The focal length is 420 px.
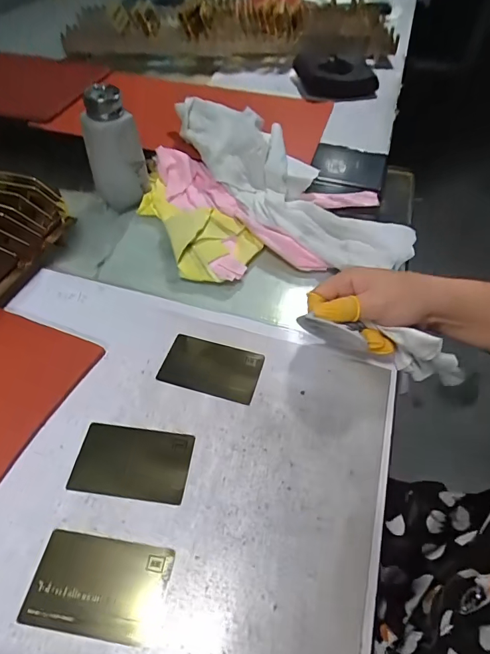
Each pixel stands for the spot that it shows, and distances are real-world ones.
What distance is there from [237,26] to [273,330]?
0.662 meters

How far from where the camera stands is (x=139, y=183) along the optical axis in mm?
518

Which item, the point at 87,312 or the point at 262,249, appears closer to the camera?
the point at 87,312

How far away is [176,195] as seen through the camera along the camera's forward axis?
527mm

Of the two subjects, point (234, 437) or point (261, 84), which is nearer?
point (234, 437)

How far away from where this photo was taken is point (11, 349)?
373 millimetres

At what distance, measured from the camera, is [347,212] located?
1.717 ft

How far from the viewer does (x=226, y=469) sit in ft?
1.030

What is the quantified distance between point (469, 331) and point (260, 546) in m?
0.242

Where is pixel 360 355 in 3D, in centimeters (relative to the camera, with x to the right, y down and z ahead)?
(10.4, 2.5, 37.6)

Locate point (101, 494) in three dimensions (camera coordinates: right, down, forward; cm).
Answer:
(-10.3, 12.0, 30.1)

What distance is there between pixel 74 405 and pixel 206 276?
18.1 centimetres

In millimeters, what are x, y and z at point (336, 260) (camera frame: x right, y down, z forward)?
(97, -70, 445)

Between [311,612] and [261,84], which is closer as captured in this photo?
[311,612]

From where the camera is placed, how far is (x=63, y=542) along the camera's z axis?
0.920 feet

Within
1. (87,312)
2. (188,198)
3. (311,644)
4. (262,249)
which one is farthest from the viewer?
(188,198)

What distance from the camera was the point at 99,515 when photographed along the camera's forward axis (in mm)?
292

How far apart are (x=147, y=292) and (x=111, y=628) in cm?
28.2

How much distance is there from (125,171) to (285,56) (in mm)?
451

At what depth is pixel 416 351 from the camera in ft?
1.123

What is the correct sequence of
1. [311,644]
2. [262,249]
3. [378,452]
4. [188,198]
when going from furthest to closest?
1. [188,198]
2. [262,249]
3. [378,452]
4. [311,644]

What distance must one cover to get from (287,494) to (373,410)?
0.328ft

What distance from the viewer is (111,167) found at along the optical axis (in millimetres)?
495
